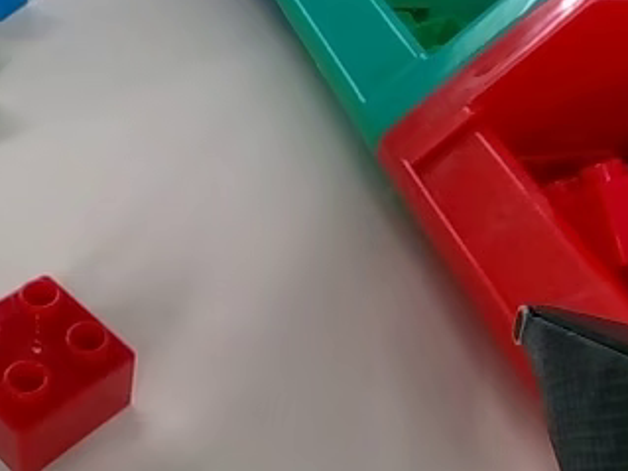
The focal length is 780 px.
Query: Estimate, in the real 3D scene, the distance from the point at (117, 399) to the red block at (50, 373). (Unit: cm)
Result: 2.0 centimetres.
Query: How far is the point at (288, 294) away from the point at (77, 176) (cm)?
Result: 7.4 centimetres.
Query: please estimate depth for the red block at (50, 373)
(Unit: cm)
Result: 15.1 centimetres.
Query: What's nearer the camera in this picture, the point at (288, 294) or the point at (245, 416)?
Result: The point at (245, 416).
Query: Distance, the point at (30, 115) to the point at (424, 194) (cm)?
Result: 12.7 centimetres.
